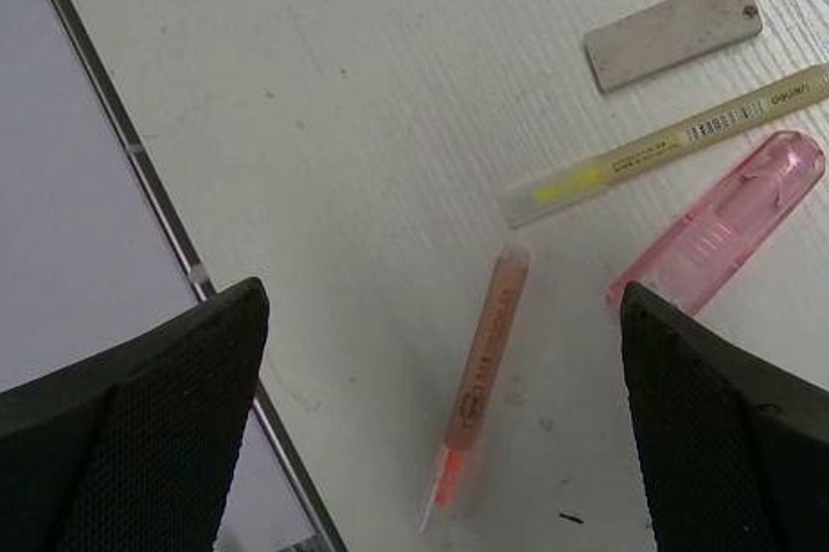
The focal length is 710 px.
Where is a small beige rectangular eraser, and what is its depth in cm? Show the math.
Pixel: (713, 17)
Endpoints: (590, 63), (754, 0)
Span in pixels = sqrt((754 - 590)**2 + (63 - 0)**2) = 176 px
Physical span ~ 5.5 cm
Distance = focal length * physical span / span in pixels = 710 * 5.5 / 176 = 22.2 cm
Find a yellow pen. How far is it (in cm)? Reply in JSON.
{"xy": [820, 81], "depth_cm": 21.8}
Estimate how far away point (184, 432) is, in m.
0.106
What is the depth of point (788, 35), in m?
0.228
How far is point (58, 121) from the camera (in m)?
0.324
